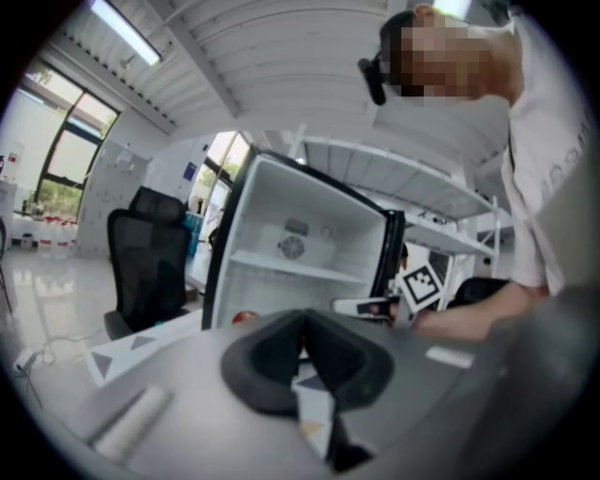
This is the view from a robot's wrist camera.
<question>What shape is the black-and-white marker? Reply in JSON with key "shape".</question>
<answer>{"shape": "square"}</answer>
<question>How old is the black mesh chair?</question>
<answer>The photo can't show how old the chair is.</answer>
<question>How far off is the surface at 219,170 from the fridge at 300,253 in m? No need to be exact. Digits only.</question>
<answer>4.7</answer>
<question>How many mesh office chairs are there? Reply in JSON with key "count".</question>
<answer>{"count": 1}</answer>
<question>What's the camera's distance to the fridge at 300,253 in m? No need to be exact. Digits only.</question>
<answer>0.5</answer>
